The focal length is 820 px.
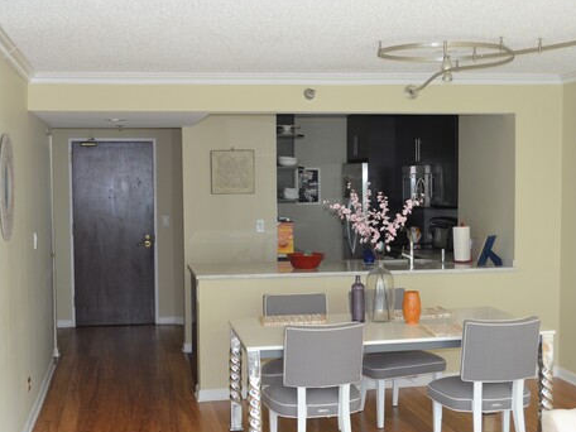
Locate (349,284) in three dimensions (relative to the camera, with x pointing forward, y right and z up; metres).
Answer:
(6.11, 0.46, -0.51)

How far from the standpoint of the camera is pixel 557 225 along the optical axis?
6.37 m

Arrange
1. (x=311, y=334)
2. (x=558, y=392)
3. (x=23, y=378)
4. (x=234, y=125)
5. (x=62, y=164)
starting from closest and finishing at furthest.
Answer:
1. (x=311, y=334)
2. (x=23, y=378)
3. (x=558, y=392)
4. (x=234, y=125)
5. (x=62, y=164)

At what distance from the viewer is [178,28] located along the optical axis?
409 cm

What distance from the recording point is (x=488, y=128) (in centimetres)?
668

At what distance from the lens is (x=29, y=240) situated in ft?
17.8

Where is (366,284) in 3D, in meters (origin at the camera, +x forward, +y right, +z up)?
(4.90, 0.47, -0.41)

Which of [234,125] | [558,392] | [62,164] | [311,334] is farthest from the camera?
[62,164]

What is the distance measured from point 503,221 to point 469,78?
47.2 inches

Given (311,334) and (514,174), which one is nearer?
(311,334)

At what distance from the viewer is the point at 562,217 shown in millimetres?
6341

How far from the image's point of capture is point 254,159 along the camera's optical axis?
286 inches

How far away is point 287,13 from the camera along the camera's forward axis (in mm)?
3799

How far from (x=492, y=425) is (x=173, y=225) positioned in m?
4.61

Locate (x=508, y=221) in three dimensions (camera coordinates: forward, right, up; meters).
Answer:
(6.43, 1.72, -0.05)

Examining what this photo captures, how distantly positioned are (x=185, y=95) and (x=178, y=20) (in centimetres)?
182

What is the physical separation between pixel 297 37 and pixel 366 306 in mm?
1669

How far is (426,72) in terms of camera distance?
5787 millimetres

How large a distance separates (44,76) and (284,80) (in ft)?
5.41

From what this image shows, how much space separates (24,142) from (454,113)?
3091 mm

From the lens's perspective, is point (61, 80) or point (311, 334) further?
point (61, 80)

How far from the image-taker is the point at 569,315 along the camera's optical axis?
629cm

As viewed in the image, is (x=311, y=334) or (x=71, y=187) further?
(x=71, y=187)
